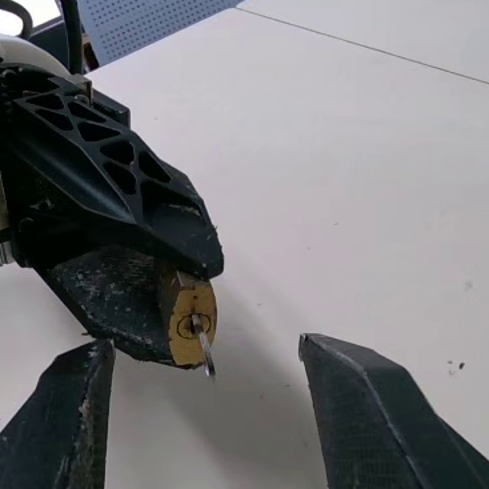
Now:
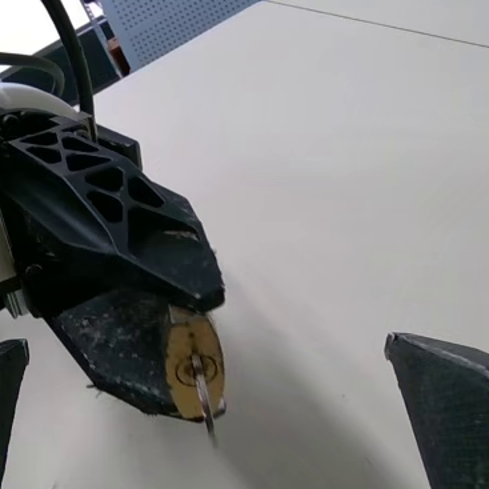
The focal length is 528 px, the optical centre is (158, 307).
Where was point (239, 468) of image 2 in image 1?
[199, 437]
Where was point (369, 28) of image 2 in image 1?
[333, 42]
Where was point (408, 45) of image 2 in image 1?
[368, 61]
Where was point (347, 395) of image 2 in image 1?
hidden
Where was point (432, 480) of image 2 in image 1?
on the gripper
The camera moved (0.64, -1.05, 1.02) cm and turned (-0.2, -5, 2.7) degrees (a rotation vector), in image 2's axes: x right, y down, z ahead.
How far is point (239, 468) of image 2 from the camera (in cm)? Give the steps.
Match in image 1: (199, 437)
Lens distortion: small
Corrected for the turn = (199, 437) rotated by (0.2, 5, -2.7) degrees = (252, 433)
Disparity in y = 433 - 468 = -35 px
Pixels from centre = 433 - 307 = 126 px
Depth = (focal length * move down - pixels from centre * move ahead) / disparity = (528 * (-1.05) - 126 * 1.02) / (-35) = (-554.4 - 128.52) / (-35) = -682.92 / (-35) = 19.5 cm
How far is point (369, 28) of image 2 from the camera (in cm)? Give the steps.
Match in image 1: (333, 42)
Lens distortion: small
Corrected for the turn = (333, 42) rotated by (0.2, 5, -2.7) degrees = (373, 22)
Disparity in y = 22 - 28 = -6 px, too small to triangulate
Estimated depth ~ 39.7 cm
